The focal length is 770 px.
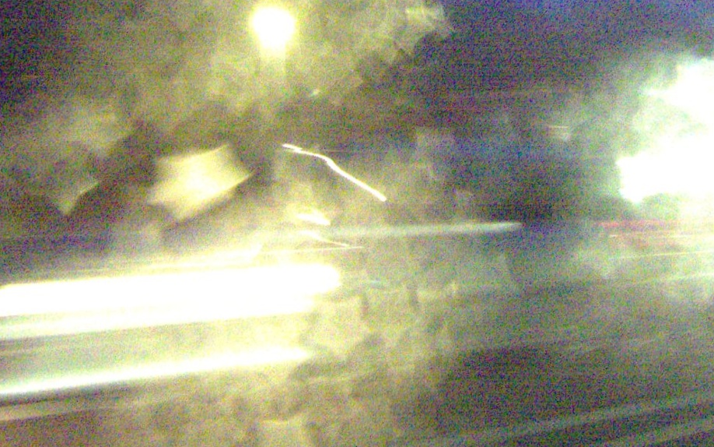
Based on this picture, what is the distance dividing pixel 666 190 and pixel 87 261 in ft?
20.3

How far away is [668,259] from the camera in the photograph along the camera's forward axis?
5319mm

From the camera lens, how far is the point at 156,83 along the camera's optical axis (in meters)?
37.1

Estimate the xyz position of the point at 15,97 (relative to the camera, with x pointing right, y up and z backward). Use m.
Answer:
(-16.19, 5.82, -37.54)

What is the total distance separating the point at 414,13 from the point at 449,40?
273 cm

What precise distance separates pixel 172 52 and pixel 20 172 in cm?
1093

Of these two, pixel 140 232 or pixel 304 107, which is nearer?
pixel 140 232

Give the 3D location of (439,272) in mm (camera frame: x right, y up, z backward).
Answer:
(494, -279, -4590)

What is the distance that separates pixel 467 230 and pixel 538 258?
515mm

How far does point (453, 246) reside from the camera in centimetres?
467

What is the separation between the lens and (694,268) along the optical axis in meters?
5.34

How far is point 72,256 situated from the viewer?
9060 millimetres

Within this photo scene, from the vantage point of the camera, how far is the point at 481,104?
44.6m

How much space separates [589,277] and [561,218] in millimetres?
420

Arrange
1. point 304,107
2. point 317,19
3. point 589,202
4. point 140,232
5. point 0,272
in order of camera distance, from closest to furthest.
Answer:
point 589,202 → point 0,272 → point 140,232 → point 317,19 → point 304,107

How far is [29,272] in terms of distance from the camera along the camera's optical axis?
801 centimetres

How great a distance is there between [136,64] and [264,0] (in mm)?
7049

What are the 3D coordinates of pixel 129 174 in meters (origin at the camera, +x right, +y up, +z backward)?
(-11.85, 2.54, -41.15)

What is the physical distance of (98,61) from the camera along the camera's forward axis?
37.4 m

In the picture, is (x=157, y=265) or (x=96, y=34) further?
(x=96, y=34)

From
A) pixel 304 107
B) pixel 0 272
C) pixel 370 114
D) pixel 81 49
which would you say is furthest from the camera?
pixel 304 107

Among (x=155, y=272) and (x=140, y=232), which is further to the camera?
(x=140, y=232)

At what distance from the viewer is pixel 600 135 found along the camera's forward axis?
5.34 meters
